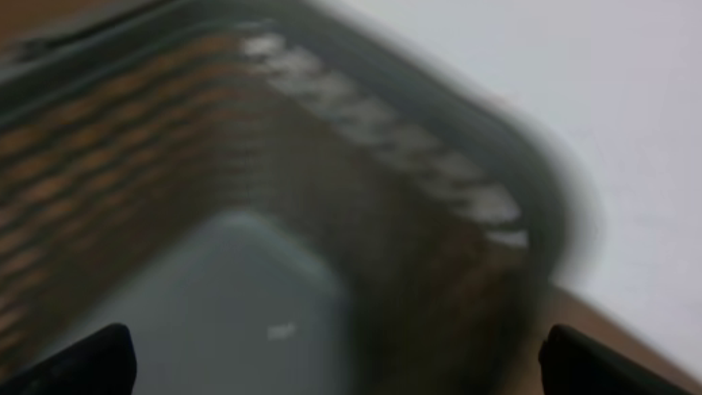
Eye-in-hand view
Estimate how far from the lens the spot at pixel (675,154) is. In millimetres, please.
Approx. 385 mm
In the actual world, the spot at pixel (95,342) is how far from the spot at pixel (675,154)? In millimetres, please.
Approx. 452 mm
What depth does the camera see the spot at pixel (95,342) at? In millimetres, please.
Approx. 83 mm
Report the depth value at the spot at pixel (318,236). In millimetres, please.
Approx. 449 mm
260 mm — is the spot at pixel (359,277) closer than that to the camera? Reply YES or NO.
NO
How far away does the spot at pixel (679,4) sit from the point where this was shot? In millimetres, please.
Approx. 323 mm
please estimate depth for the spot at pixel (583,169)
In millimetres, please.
Approx. 446 mm
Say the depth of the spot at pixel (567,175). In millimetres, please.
Approx. 459 mm
